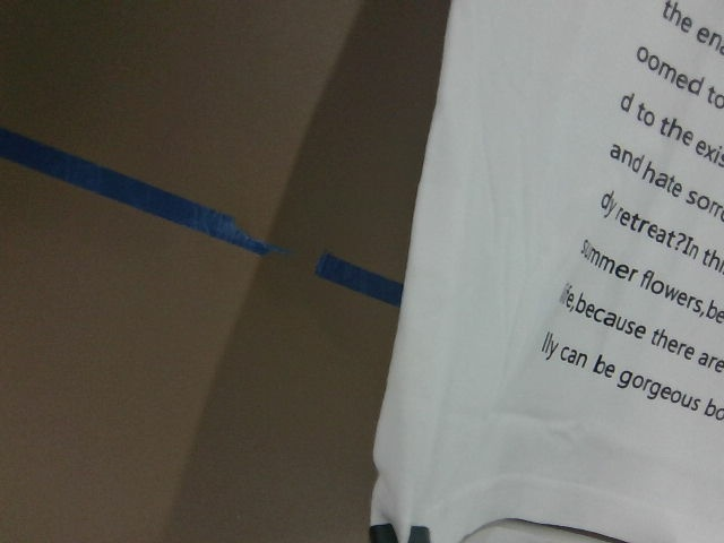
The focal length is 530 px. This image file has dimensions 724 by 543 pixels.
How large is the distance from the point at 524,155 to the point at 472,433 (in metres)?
0.107

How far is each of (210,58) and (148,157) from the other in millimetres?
45

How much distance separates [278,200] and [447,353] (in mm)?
92

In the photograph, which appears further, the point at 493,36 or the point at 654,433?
the point at 654,433

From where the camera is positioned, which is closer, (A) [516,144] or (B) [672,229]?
(A) [516,144]

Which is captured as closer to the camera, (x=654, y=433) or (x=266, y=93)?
(x=266, y=93)

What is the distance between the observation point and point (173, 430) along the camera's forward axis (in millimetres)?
217

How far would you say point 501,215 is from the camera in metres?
0.192

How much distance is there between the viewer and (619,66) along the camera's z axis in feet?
0.703

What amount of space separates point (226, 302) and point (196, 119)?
0.073m

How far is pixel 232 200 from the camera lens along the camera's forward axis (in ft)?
0.685

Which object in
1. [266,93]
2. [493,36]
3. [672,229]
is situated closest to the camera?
[493,36]

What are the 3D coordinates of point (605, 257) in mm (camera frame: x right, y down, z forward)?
(104, -7, 224)

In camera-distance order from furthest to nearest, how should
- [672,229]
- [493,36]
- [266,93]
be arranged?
[672,229] → [266,93] → [493,36]

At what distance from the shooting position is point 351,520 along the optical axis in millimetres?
240

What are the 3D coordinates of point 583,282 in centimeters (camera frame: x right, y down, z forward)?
(9.3, 0.3, 22.3)

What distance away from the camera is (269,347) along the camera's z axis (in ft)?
0.724

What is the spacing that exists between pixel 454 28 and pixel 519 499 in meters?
0.189

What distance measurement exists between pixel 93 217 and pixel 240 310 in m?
0.065

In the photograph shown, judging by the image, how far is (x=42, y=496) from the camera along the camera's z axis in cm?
20.9

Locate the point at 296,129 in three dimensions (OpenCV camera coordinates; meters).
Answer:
(-0.026, -0.058, 0.210)

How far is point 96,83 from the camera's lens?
0.193 metres

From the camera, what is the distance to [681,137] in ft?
0.739
